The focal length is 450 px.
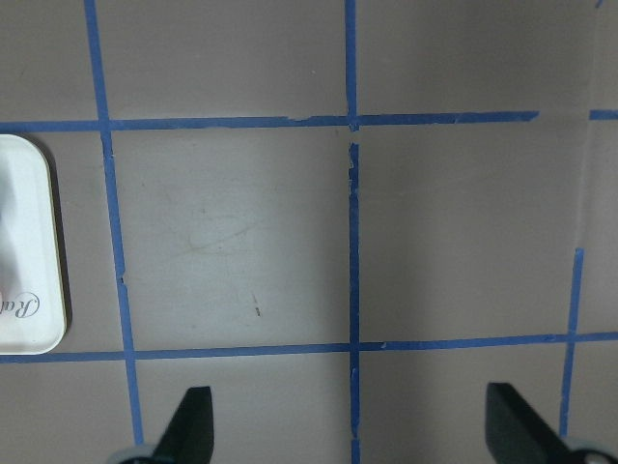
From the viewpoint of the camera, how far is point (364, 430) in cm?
50.9

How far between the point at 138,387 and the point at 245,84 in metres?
0.339

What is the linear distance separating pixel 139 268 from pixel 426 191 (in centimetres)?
30.4

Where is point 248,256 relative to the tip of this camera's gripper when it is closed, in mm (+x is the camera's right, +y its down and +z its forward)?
(-78, -34, 303)

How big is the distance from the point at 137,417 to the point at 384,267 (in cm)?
31.8

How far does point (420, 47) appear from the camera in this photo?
428 mm

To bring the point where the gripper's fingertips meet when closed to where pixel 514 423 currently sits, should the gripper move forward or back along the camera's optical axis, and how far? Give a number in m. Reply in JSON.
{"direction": "back", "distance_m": 0.036}

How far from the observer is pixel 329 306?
47.8cm

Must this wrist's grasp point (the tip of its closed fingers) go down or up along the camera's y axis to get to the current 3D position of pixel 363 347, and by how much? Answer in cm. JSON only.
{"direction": "down", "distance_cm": 6.6}

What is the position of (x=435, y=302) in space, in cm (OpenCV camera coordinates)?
(13.4, 7.3, 48.1)

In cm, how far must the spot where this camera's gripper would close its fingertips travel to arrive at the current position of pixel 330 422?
37.9

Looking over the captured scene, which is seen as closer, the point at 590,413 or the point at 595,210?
the point at 595,210

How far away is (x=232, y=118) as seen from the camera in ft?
1.426

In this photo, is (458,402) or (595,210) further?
(458,402)

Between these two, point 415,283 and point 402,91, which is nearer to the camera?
point 402,91

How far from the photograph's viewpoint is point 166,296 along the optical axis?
468 millimetres

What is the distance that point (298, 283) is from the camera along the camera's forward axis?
471mm

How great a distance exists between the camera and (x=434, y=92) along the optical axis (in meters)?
0.436

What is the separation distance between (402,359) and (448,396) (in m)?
0.072

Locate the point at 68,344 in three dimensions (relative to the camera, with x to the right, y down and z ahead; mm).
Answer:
(-259, 118, 475)

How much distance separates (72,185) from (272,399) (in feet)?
1.005

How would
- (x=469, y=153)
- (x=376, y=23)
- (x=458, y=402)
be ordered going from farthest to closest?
1. (x=458, y=402)
2. (x=469, y=153)
3. (x=376, y=23)

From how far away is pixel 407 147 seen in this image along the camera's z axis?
1.465ft

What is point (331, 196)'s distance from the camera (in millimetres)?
454

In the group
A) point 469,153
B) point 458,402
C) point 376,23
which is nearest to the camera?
point 376,23

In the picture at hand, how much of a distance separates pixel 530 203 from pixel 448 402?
0.779ft

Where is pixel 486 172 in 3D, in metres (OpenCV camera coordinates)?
(0.177, -0.062, 0.455)
